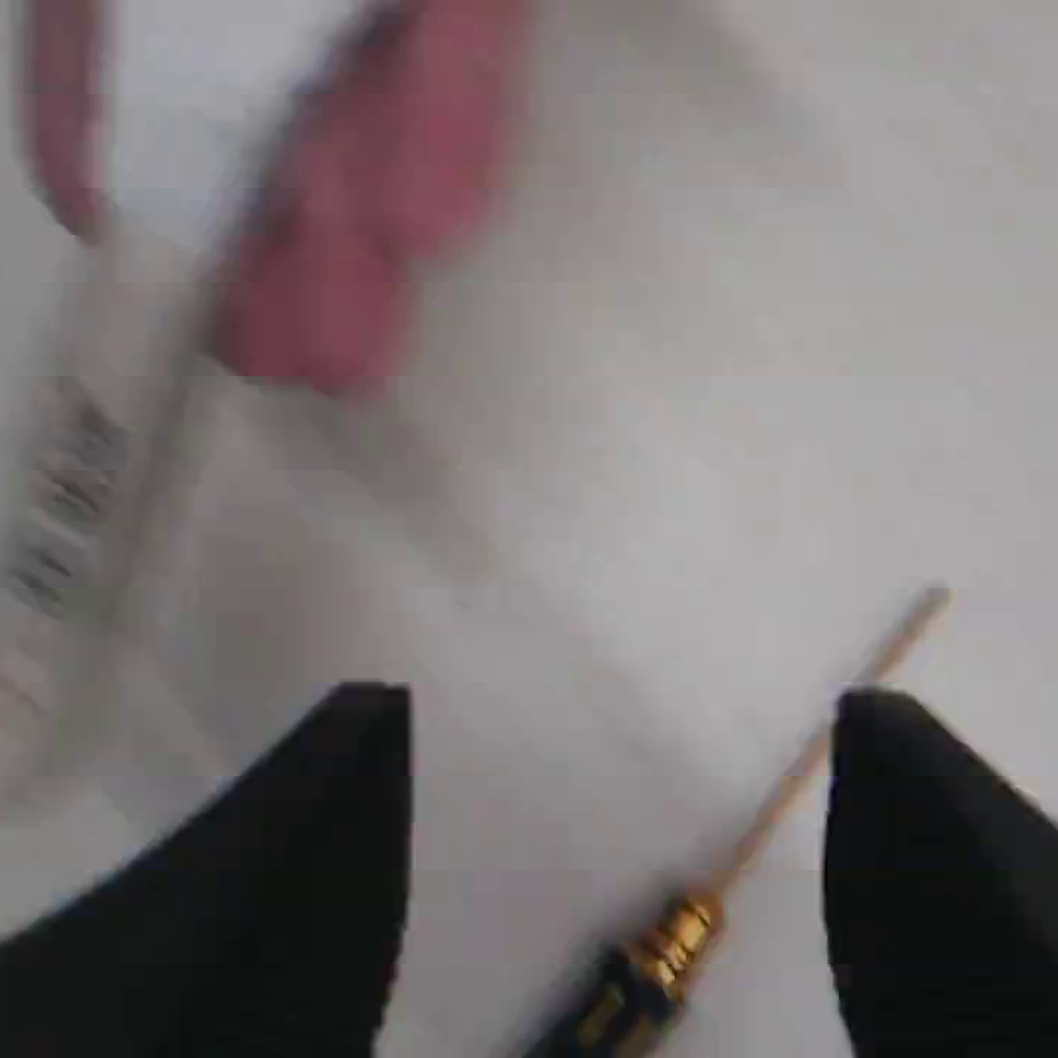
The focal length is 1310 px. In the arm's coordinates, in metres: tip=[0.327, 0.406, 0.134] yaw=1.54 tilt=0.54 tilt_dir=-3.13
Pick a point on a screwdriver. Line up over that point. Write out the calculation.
Screwdriver: pixel (664, 939)
Going straight down, the gripper lands at: (622, 746)
Gap right in the image ≈ 0.009 m
Gap up in the image ≈ -0.038 m
Image right, in the arm's axes = (cos(yaw), sin(yaw)) = (cos(1.54), sin(1.54)) = (0.031, 1.000)
Image up, in the arm's axes = (-sin(yaw), cos(yaw)) = (-1.000, 0.031)
Move = gap right × image right + gap up × image up = 0.009 × (0.031, 1.000) + (-0.038) × (-1.000, 0.031) = (0.038, 0.008) m
Goal = tip + move = (0.327, 0.406) + (0.038, 0.008) = (0.365, 0.414) m
Length of the move = √(0.038² + 0.008²) = 0.039 m
Lined up to begin with (within 0.02 m)? 0.039 ≥ 0.02, so no
